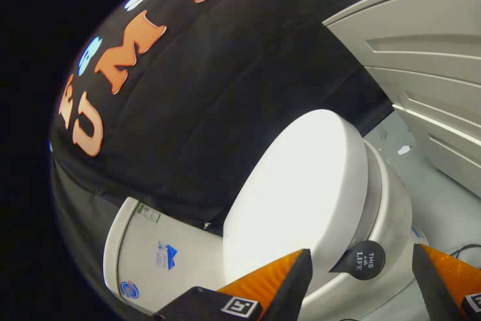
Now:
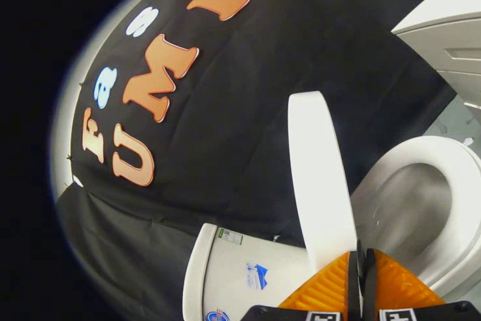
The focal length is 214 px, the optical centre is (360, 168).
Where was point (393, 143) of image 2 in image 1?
hidden
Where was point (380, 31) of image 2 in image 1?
hidden
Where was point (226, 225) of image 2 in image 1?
[157, 206]
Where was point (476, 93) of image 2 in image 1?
[401, 94]
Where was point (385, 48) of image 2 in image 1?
[340, 46]
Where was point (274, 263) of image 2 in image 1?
[185, 246]
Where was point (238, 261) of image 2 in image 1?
[151, 239]
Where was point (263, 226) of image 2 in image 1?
[195, 212]
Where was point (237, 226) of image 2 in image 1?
[170, 209]
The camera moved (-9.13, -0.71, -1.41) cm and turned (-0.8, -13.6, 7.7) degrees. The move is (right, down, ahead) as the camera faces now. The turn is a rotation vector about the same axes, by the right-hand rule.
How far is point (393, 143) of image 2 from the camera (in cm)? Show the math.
Match in image 1: hidden, so can't triangulate
Depth by eye: about 109.0 cm
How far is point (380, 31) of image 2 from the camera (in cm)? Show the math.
Match in image 1: hidden, so can't triangulate
Depth by eye: about 74.1 cm
